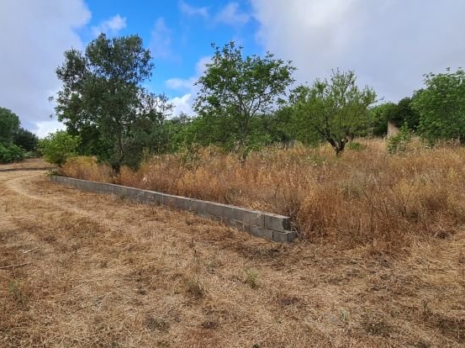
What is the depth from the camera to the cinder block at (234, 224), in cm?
412.1
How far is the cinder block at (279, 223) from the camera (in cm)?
355.9
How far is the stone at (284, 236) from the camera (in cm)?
347.6
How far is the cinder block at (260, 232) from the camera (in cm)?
374.6
